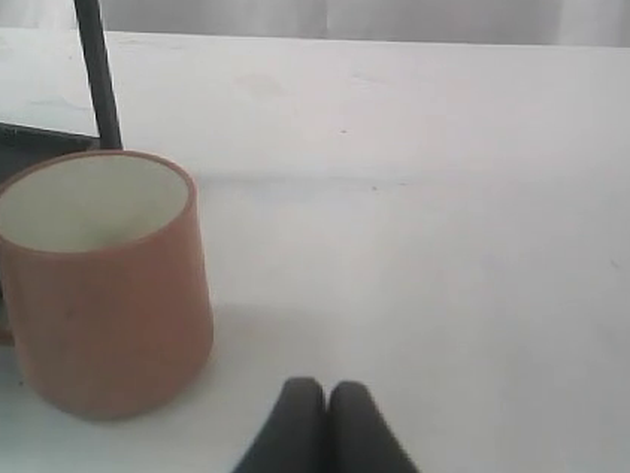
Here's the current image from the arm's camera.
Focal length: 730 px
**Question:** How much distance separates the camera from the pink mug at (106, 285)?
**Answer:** I'd say 280 mm.

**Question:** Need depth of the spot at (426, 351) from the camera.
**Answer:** Depth: 358 mm.

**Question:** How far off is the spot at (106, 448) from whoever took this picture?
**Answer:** Maybe 310 mm.

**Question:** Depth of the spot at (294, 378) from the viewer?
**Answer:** Somewhere near 336 mm.

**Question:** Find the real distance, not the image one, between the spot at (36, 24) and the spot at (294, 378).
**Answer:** 617 mm or so.

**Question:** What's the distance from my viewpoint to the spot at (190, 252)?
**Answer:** Maybe 307 mm.

